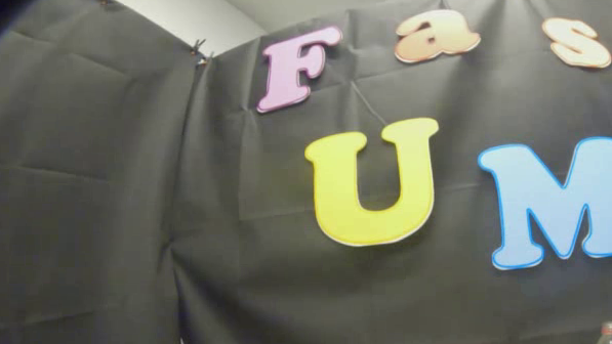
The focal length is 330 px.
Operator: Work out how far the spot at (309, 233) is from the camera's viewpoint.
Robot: ~811 millimetres
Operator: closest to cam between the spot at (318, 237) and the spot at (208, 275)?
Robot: The spot at (318, 237)
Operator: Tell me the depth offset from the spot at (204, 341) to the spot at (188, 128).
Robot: ~334 millimetres
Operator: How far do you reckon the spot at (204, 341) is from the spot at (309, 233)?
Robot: ~519 millimetres
